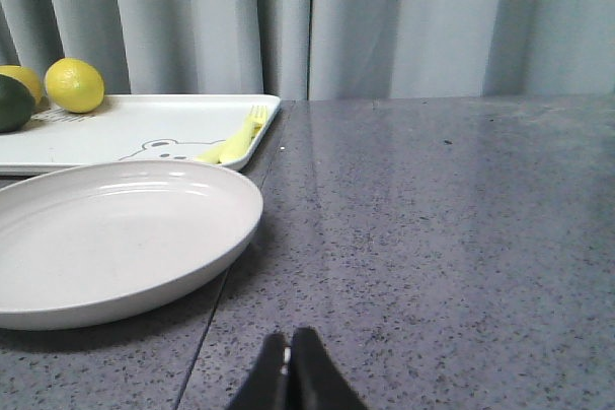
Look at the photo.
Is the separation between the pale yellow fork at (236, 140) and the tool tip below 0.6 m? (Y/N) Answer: Y
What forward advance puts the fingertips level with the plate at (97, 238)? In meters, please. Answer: around 0.210 m
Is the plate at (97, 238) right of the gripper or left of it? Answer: left
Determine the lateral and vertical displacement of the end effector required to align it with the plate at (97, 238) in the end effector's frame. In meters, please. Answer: left: 0.130 m, down: 0.050 m
